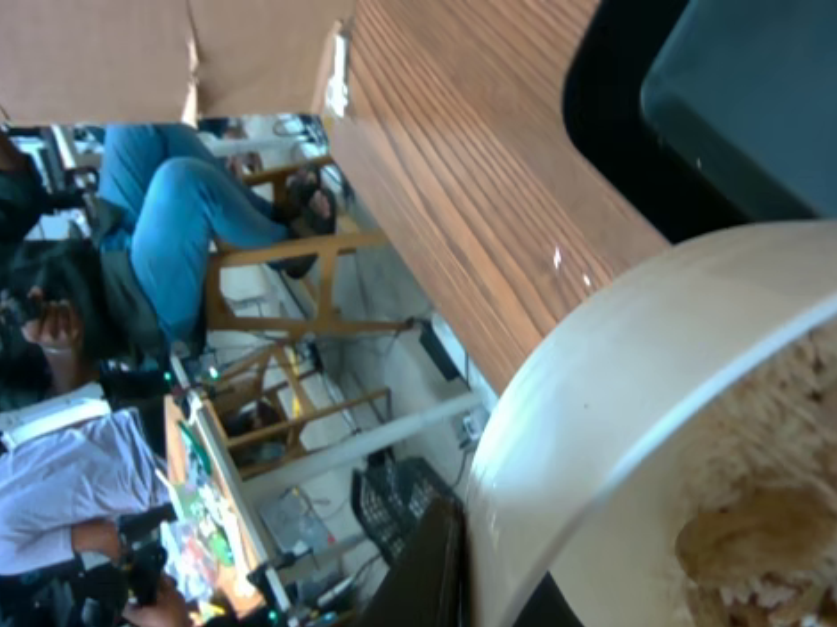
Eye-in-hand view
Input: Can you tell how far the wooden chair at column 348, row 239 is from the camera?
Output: 172.8 centimetres
